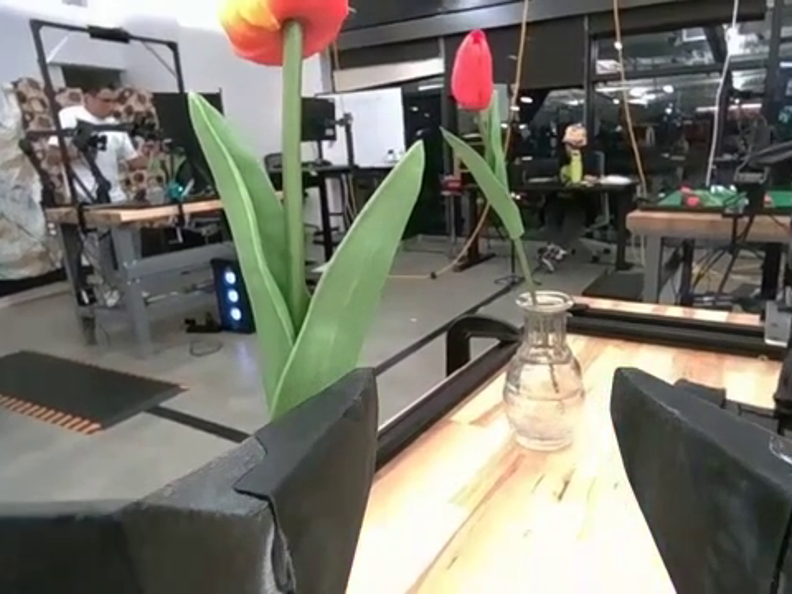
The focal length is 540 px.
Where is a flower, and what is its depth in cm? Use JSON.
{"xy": [259, 33], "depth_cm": 12.5}
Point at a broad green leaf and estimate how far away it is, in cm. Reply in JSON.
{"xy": [325, 357], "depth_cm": 11.9}
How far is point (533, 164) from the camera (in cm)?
452.2
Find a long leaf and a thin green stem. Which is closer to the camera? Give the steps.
Long leaf: at (497, 197), depth ≈ 40.0 cm
Thin green stem: at (292, 30), depth ≈ 12.4 cm
Depths: 12.4 < 40.0
Closer to the camera: thin green stem
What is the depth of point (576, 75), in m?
4.852
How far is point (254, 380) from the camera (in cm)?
275.4
